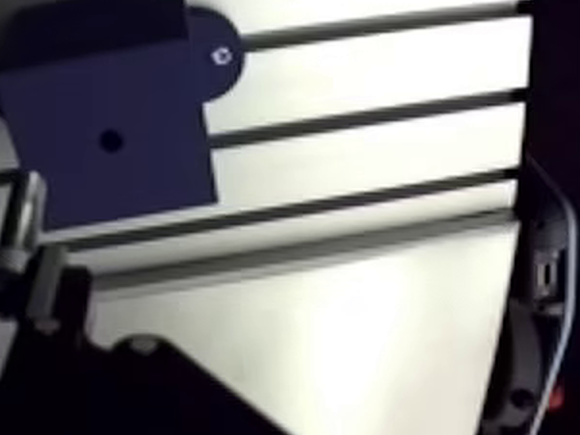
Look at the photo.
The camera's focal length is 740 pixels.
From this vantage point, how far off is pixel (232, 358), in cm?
~44.7 cm
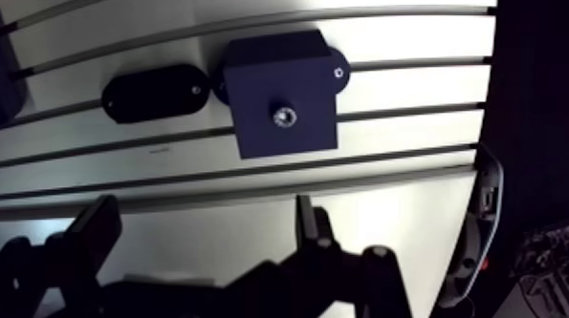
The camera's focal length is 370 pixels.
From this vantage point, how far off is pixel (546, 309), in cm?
~172.0 cm
